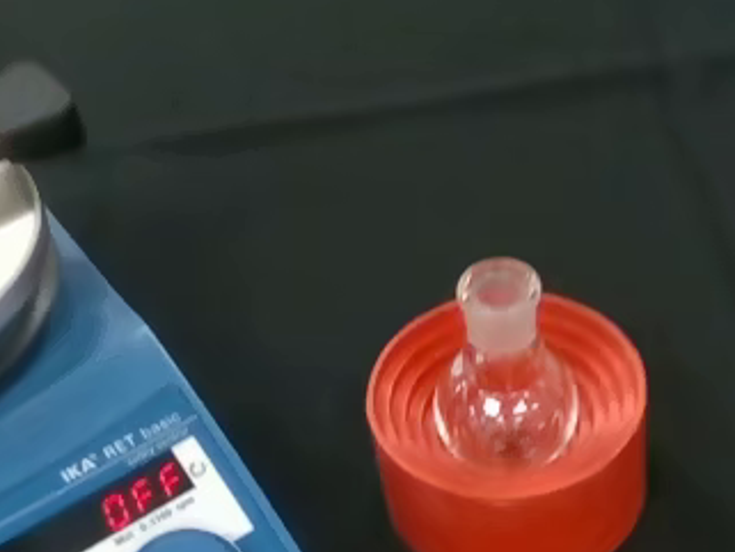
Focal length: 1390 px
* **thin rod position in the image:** no thin rod visible
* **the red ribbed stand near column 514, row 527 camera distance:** 445 mm
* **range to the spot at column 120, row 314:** 503 mm
